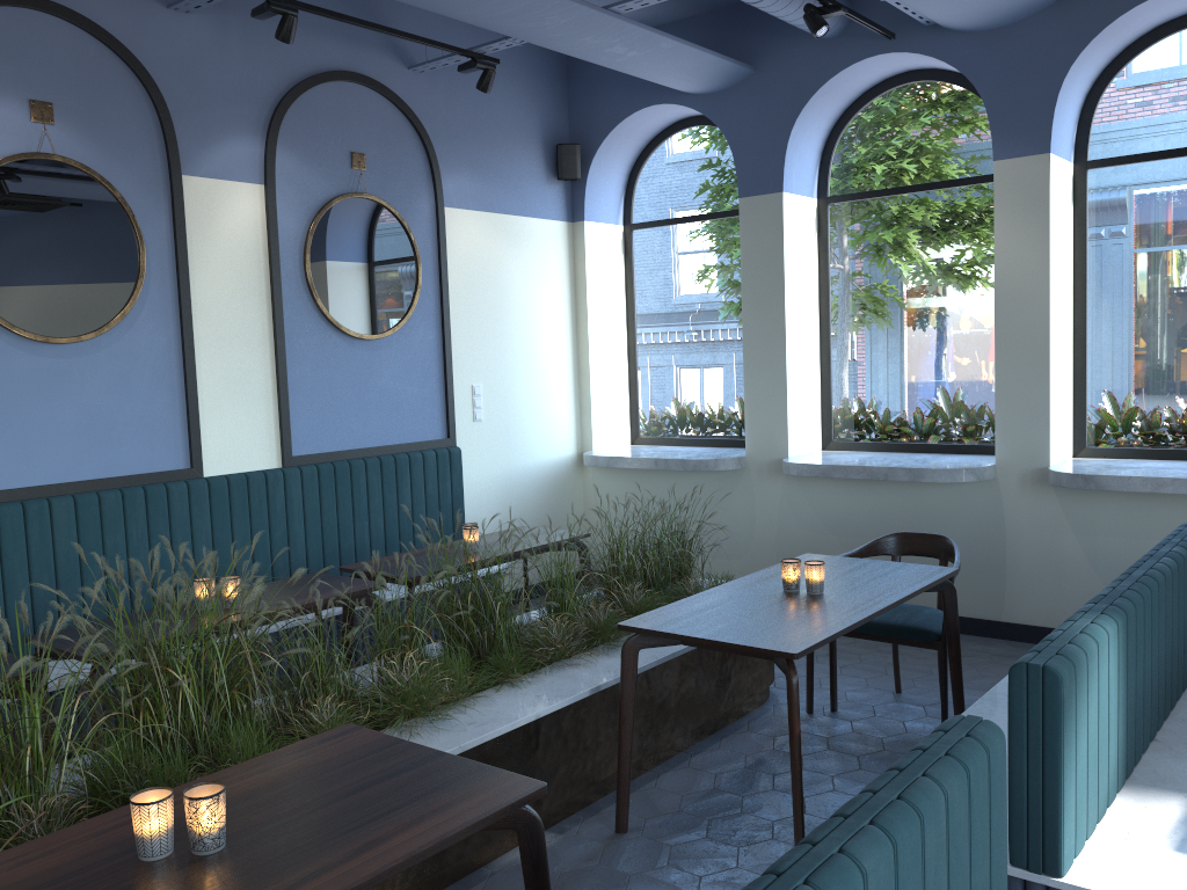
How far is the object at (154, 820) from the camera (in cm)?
200.0
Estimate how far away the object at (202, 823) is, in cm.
201.6
